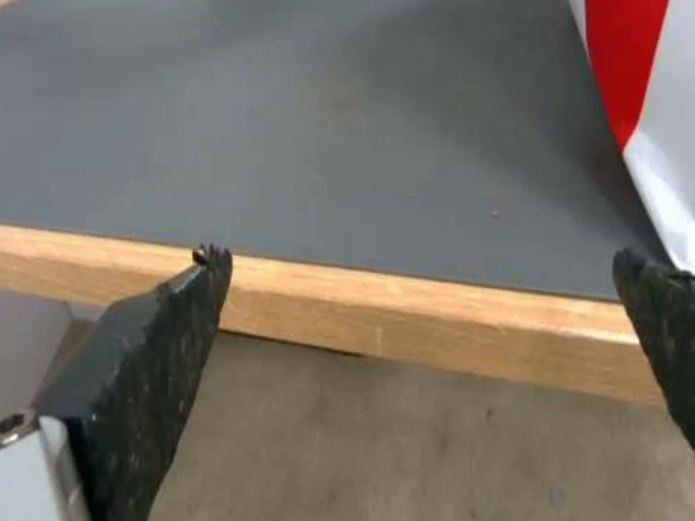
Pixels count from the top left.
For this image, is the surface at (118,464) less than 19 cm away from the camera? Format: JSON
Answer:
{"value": true}
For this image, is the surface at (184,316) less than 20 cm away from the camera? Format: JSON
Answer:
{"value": true}
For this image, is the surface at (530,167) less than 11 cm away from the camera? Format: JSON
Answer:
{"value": false}
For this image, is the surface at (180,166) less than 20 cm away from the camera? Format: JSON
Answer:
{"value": false}
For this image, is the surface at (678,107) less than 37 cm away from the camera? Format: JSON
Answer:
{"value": true}
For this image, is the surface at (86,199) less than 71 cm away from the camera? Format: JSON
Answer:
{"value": true}
